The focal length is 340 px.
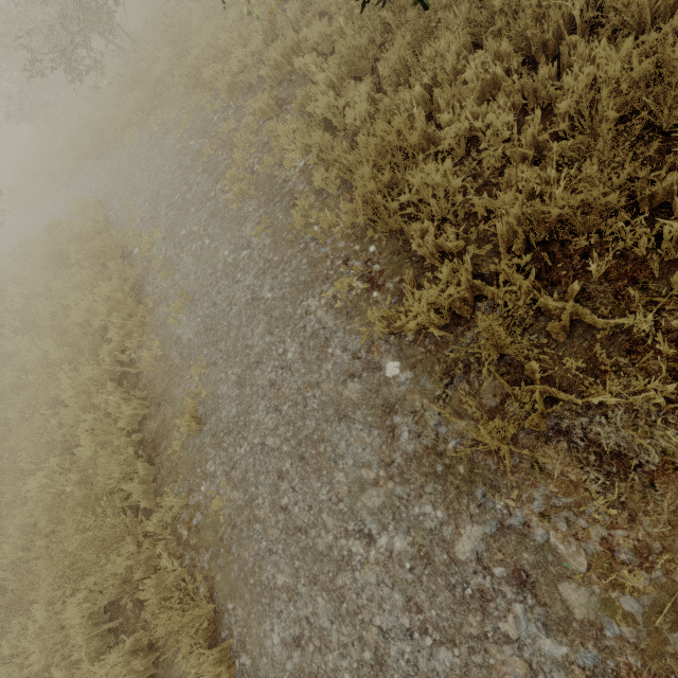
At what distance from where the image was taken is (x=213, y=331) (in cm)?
490

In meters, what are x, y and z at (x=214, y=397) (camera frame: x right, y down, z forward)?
(-1.61, 0.76, 4.38)

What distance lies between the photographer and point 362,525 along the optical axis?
2.80 metres

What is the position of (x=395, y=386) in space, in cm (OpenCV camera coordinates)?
(51, 43, 306)

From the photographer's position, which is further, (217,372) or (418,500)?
(217,372)

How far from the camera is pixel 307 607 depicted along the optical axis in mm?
2816

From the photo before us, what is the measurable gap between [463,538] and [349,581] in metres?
1.01

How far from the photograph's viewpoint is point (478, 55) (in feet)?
11.6

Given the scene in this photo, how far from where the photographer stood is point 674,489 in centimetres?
192

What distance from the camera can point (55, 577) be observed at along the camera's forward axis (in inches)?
168

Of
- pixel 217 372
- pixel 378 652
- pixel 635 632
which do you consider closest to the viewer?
pixel 635 632

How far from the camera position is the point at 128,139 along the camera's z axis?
10.9 meters

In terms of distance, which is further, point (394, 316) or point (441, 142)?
point (441, 142)

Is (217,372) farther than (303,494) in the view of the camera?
Yes

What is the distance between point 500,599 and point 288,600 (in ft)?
5.76

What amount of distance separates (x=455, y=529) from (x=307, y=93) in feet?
20.9

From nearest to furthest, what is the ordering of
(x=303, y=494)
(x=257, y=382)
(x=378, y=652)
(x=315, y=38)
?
(x=378, y=652) < (x=303, y=494) < (x=257, y=382) < (x=315, y=38)

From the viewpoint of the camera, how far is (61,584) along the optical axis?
3898 mm

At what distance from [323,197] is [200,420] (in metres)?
3.35

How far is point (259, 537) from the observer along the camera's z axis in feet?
10.8

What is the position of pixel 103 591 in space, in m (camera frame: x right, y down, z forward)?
(-2.80, 3.00, 4.02)

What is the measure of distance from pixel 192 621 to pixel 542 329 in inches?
155

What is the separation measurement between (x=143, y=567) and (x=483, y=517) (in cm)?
382
